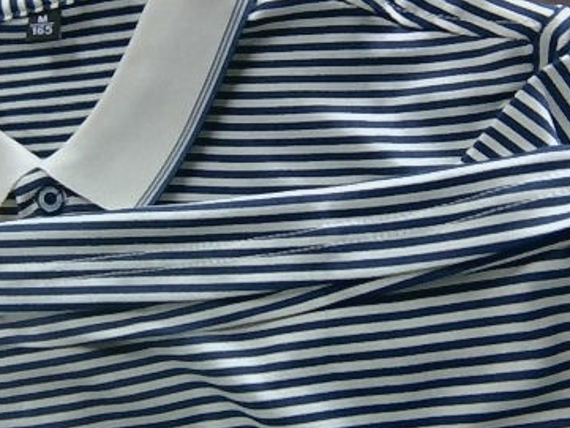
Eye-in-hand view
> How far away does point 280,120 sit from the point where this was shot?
Point 280,120 sits about 11.0in away.
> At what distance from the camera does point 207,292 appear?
The depth is 10.7in.
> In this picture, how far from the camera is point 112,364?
11.1in or so.
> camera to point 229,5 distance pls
11.1in or so.
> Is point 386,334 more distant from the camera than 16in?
no
